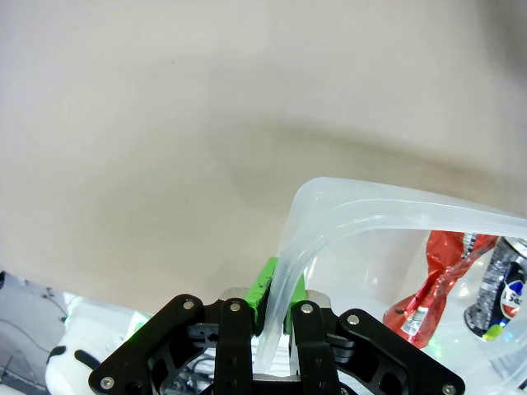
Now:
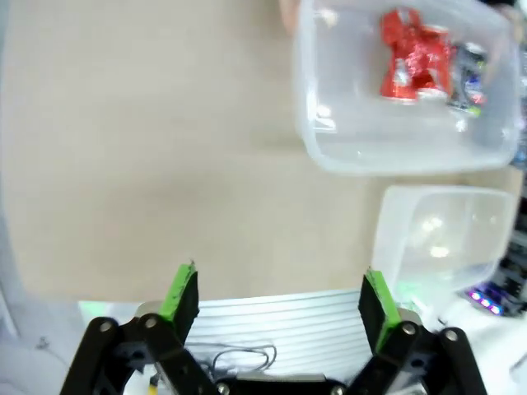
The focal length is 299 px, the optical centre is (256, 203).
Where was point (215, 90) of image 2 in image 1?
[231, 53]
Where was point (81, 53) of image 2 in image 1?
out of view
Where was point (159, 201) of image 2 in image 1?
[138, 195]
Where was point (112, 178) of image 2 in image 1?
[82, 158]
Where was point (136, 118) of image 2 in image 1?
[118, 82]
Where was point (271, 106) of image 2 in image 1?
[309, 84]
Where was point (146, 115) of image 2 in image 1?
[132, 80]
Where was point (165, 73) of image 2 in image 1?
[163, 25]
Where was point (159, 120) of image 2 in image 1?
[148, 87]
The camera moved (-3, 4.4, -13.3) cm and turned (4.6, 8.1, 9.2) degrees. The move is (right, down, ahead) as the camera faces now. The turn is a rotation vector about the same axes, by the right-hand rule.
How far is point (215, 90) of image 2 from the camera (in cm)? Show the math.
In image 1: (231, 53)
Lens distortion: too large to triangulate
Estimated depth ≈ 43.0 cm
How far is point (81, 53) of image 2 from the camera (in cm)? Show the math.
In image 1: out of view, so can't triangulate
Estimated depth ≈ 34.7 cm
